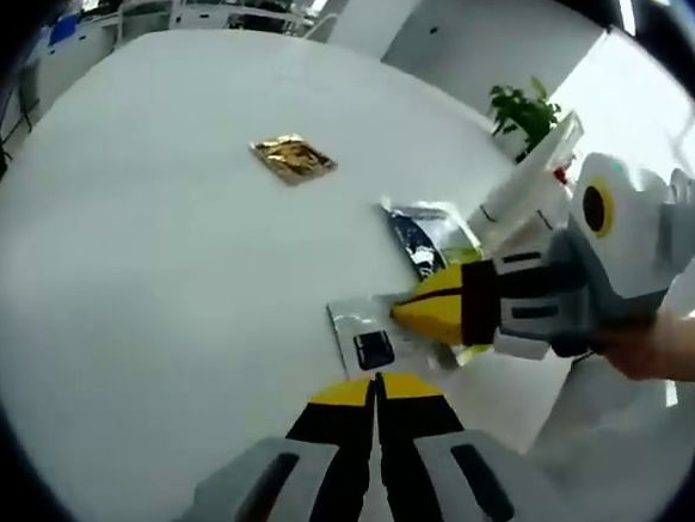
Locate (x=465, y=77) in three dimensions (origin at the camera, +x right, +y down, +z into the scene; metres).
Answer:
(1.249, -2.028, 2.010)

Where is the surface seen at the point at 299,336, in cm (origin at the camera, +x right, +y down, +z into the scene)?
(-2.7, 4.1, 13.4)

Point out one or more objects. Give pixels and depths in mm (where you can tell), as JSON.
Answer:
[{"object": "white tube", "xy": [526, 189], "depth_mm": 204}, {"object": "small clear sachet", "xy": [367, 343]}, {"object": "white table", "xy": [158, 268], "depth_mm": 119}, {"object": "potted plant", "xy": [524, 106], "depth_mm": 633}, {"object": "gold foil packet", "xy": [291, 157], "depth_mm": 217}]

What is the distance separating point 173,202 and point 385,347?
17.4 centimetres

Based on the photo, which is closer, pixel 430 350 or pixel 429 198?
pixel 430 350

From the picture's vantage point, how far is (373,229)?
20.5 cm

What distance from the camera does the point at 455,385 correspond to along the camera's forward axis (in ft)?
0.496

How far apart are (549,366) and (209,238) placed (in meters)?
0.351

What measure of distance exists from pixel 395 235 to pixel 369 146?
14.5cm

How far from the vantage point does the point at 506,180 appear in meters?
0.217

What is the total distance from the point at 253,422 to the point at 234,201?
14.3cm

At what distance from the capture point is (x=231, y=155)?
0.190 meters

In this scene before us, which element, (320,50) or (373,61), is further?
(373,61)

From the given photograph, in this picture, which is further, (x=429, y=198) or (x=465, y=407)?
(x=429, y=198)

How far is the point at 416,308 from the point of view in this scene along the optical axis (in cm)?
14.6

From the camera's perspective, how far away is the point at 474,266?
148 mm

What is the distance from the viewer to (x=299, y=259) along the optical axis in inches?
6.40

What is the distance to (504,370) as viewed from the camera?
0.572ft
